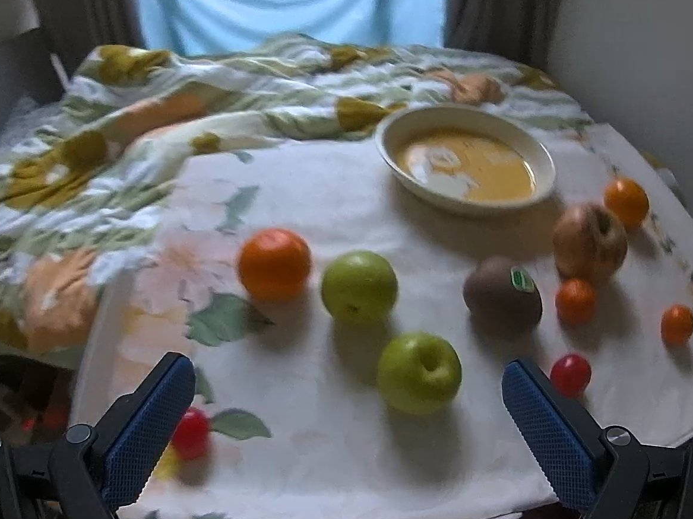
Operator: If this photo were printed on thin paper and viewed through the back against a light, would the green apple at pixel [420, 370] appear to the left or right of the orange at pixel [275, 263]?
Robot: left
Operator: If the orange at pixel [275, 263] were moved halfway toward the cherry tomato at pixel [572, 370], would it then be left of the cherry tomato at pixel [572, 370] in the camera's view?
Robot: yes
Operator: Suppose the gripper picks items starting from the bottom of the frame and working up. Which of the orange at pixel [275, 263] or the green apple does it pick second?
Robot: the orange
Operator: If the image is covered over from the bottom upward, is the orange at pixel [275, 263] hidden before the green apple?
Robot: no
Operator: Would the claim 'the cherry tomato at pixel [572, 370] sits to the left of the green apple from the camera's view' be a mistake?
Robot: yes
